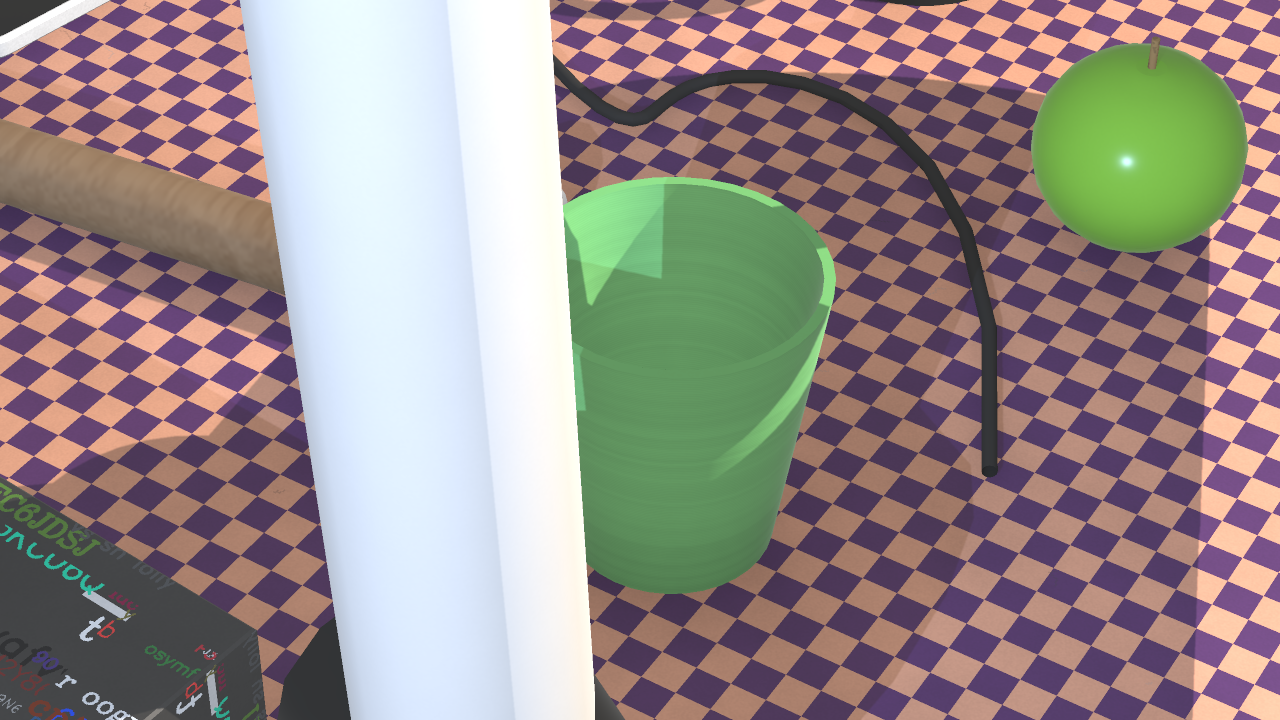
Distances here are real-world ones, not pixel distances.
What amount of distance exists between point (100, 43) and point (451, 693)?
1.558ft

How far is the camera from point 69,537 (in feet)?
2.268

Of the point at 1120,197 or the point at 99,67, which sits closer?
the point at 1120,197

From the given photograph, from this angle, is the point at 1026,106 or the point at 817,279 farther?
the point at 1026,106

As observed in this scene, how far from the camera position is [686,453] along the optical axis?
0.714 metres

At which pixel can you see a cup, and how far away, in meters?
[689, 432], 0.708 meters

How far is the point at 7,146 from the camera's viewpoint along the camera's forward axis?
865 millimetres

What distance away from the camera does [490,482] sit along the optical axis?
0.496m

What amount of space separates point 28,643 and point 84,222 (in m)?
0.225

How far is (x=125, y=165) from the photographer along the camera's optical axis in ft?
2.812

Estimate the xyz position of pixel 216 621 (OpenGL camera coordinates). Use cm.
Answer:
(-10.0, -6.2, -67.1)

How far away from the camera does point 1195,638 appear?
29.50 inches

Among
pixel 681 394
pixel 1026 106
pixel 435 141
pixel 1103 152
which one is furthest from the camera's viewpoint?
pixel 1026 106

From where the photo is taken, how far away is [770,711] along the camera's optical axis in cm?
72.8

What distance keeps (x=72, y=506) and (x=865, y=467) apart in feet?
0.725

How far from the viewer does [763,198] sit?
747mm

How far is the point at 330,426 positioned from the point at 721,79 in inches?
18.03

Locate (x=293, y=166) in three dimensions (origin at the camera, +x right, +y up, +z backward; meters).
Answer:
(-0.056, 0.031, -0.455)
